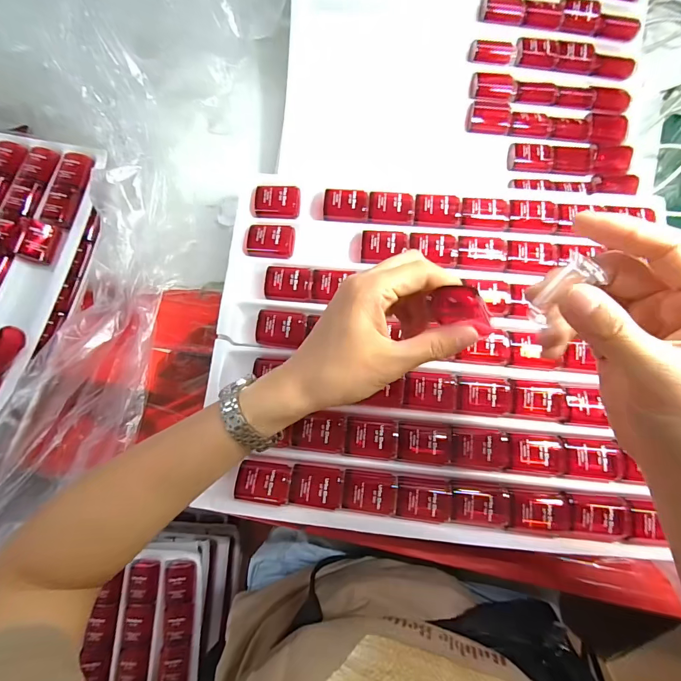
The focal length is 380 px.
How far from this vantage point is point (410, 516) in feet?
0.96

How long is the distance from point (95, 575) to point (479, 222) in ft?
1.30

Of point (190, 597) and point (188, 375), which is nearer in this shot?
point (188, 375)

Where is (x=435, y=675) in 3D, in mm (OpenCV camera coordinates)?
(69, 241, 277)

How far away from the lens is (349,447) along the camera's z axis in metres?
0.31

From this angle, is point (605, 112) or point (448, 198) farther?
point (605, 112)

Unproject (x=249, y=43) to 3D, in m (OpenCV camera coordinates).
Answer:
(-0.121, -0.396, 0.493)

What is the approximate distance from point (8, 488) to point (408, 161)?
1.736ft

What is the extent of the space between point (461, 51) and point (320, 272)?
0.33 metres

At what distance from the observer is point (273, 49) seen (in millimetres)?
509

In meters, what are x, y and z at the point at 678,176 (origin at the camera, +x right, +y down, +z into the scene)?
(0.369, -0.179, 0.399)

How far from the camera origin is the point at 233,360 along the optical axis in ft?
1.12

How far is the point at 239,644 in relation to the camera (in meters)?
0.36

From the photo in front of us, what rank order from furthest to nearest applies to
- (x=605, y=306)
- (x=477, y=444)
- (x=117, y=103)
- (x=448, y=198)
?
(x=117, y=103)
(x=448, y=198)
(x=477, y=444)
(x=605, y=306)

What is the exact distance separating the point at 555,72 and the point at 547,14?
0.06 metres

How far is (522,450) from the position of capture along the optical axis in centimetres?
29.4

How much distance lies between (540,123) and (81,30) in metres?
0.46

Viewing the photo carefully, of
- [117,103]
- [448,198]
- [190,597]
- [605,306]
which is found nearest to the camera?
[605,306]

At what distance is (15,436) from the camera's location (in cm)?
36.1

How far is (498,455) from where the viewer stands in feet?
0.97

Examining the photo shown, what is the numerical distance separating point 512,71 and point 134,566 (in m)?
0.73

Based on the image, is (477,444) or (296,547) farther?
(296,547)

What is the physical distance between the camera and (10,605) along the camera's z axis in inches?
8.55
